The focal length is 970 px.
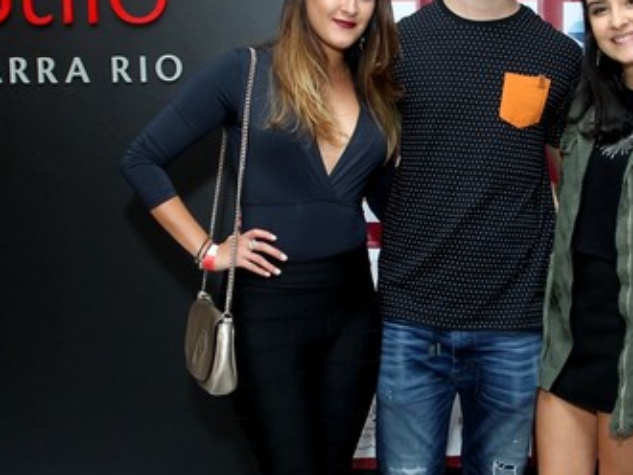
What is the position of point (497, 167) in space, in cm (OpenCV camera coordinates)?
(40, -15, 212)

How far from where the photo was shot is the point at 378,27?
2.12m

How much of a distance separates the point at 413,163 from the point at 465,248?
22 centimetres

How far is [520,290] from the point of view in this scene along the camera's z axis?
7.09 ft

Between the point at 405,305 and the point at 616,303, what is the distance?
46cm

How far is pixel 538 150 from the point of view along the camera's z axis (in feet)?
7.15

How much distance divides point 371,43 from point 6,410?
172 cm

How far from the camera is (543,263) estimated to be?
219 centimetres

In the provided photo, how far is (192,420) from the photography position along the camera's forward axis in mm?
3036

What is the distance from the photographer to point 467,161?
2.13 m

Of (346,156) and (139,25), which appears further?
(139,25)

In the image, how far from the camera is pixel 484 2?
7.10 feet

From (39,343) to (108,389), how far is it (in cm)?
26

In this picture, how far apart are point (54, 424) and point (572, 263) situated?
1751mm

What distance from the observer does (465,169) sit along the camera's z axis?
2128 millimetres

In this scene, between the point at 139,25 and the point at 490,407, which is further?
the point at 139,25

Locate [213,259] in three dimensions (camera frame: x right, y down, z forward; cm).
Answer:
(-23, 5, 214)

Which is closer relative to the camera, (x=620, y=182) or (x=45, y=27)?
(x=620, y=182)

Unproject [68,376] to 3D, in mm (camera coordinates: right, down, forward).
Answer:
(-773, 433, 3030)

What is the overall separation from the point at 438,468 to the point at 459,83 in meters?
0.89

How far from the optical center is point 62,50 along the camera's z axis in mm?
2913
